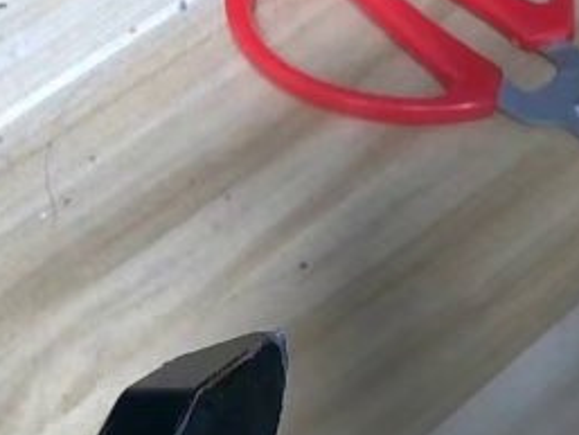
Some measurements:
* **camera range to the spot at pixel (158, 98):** 248 mm
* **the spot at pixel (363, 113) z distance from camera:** 227 mm
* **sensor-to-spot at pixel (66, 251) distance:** 229 mm
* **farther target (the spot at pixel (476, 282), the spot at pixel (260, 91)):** the spot at pixel (260, 91)
